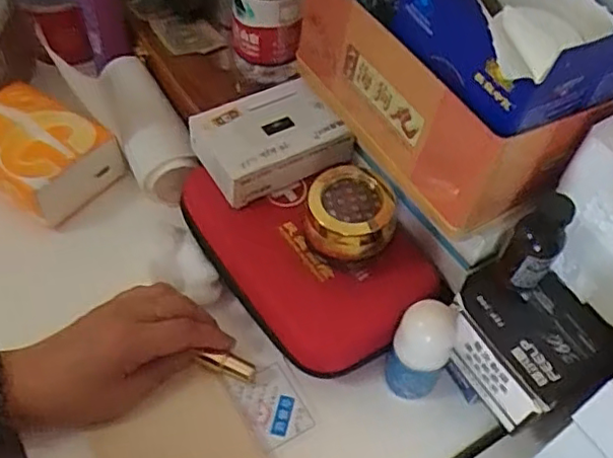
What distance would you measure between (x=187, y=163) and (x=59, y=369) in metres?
0.194

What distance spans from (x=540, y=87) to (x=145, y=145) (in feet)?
1.089

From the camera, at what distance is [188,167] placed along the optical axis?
52.1 cm

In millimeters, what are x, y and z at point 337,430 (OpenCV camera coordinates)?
(22, 143, 448)

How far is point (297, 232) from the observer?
478 millimetres

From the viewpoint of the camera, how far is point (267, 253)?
49.0 cm

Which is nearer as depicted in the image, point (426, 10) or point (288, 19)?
point (426, 10)

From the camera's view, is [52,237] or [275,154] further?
[52,237]

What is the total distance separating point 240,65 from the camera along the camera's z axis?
57.5 centimetres

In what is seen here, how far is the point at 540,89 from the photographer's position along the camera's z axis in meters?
0.322

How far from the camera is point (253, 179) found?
47.3 cm

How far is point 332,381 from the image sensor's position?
45.9cm

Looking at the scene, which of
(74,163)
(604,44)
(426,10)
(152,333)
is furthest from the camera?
(74,163)

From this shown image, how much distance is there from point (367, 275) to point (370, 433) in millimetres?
112

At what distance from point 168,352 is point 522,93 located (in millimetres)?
278

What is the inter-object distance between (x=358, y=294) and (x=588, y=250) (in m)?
0.158

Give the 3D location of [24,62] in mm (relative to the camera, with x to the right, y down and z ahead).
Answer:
(-283, -168, 637)

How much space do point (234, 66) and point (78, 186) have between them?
179 mm

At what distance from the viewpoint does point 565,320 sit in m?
0.409

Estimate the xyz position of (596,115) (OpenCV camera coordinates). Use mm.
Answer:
(171, -67, 375)

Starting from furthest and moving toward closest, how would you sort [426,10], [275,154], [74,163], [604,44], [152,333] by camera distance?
[74,163]
[275,154]
[152,333]
[426,10]
[604,44]

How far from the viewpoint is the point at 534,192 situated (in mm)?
401

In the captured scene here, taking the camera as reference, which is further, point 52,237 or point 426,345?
point 52,237
